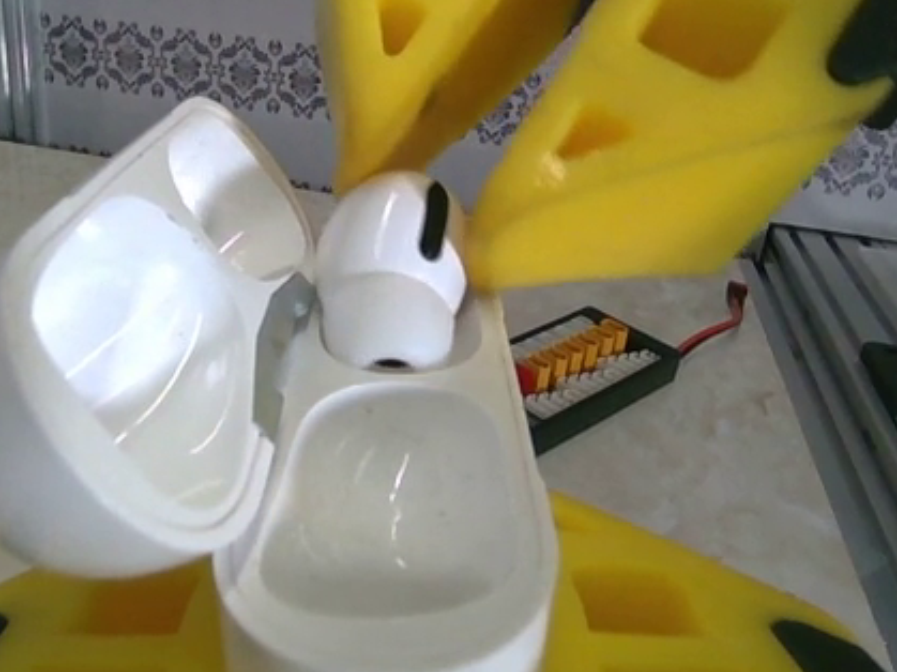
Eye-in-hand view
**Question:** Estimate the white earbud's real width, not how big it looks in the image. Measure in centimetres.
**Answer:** 1.4

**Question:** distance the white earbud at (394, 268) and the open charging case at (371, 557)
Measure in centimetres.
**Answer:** 2.7

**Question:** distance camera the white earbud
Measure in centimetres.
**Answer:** 7.7

